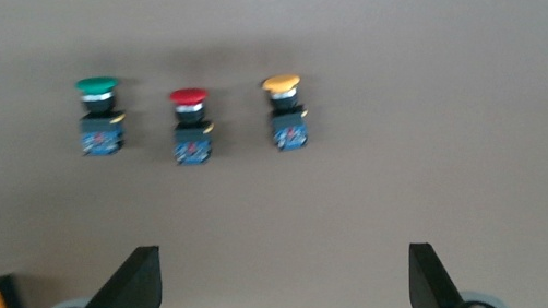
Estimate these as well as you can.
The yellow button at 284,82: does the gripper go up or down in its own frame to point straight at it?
It's up in the gripper's frame.

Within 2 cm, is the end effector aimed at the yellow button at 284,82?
no

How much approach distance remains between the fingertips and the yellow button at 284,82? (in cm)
29.6 cm more.

